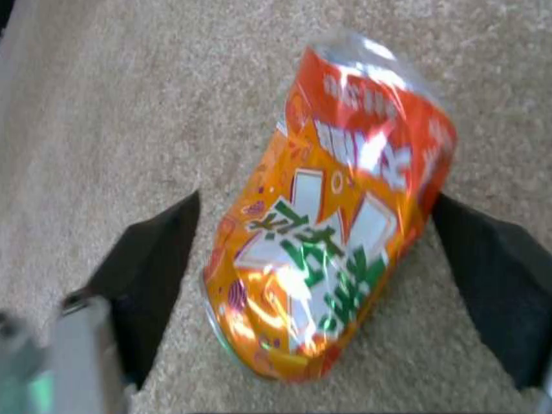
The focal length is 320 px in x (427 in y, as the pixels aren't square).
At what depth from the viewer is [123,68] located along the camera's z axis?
34.1 cm

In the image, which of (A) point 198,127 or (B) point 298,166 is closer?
(B) point 298,166

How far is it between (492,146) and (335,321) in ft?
0.290

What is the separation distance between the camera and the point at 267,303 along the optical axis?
0.342 feet

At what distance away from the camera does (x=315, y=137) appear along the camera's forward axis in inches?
4.55

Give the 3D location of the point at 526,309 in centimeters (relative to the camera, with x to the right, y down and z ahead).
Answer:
(6.5, 2.0, 7.8)

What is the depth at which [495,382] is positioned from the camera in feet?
0.364

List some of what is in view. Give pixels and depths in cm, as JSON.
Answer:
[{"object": "crushed orange can", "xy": [328, 235], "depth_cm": 10.5}]

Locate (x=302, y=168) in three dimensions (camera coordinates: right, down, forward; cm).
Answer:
(1.0, -1.1, 11.7)

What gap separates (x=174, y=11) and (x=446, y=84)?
25.0 centimetres

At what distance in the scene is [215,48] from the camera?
24.5 cm

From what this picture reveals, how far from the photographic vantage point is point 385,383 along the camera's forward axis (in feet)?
0.435

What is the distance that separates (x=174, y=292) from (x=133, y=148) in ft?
0.740

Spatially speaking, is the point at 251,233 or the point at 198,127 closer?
the point at 251,233

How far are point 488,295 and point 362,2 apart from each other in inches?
5.45

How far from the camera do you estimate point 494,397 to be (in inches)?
4.34

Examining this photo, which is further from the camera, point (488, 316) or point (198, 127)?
point (198, 127)

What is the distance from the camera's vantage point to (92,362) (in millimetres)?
65
